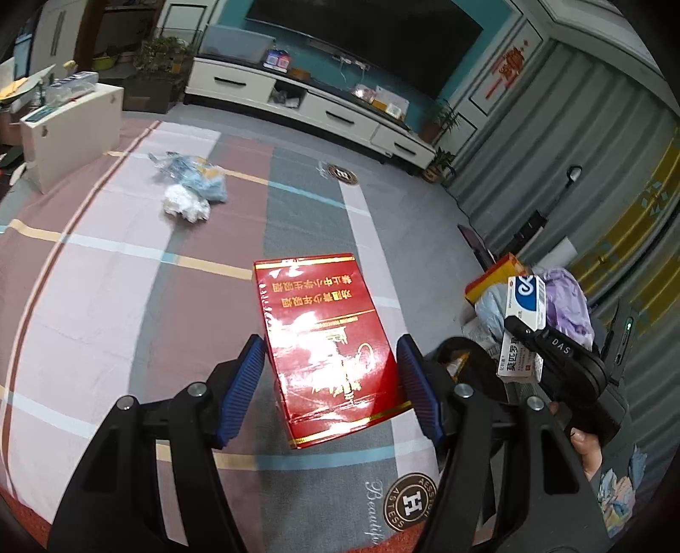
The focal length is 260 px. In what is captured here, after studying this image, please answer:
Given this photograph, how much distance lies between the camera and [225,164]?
16.40 inches

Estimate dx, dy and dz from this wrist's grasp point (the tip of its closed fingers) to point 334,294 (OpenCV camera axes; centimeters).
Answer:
(0.2, -2.5, -1.0)

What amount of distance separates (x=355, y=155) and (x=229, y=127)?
98.1cm

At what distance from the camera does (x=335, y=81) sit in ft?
5.369

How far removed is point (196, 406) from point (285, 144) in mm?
1694

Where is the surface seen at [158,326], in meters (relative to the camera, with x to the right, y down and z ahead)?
(-0.170, 0.052, 0.214)

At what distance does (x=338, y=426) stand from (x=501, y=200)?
8.268ft

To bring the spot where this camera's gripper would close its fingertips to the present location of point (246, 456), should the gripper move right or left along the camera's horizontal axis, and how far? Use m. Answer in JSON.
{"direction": "left", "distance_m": 0.074}

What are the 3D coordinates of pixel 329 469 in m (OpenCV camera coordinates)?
(-0.001, 0.190, 0.203)

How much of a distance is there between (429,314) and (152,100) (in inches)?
79.88

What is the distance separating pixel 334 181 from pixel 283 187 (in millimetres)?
143

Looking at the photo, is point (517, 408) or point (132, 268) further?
point (132, 268)

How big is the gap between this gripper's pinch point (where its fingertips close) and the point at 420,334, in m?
0.962

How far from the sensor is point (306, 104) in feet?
5.104

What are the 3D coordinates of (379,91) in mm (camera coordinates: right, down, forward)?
(408, -1496, 1741)

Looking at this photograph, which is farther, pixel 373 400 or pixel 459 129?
pixel 459 129

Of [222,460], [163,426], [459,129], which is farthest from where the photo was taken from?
[459,129]

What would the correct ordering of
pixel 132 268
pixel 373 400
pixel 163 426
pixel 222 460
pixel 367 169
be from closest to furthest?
pixel 163 426 < pixel 373 400 < pixel 222 460 < pixel 132 268 < pixel 367 169

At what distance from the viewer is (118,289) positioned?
0.690 ft

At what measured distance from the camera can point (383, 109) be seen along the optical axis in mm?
1804

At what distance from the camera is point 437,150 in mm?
2197

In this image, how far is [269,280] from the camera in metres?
0.116

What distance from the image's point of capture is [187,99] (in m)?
1.343

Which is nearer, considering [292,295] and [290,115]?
[292,295]

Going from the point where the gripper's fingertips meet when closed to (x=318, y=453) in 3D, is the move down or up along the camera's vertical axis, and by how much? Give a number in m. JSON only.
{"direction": "down", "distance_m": 0.139}

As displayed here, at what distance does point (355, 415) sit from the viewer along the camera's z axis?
9.4 centimetres

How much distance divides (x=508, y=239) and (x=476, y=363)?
1.969 metres
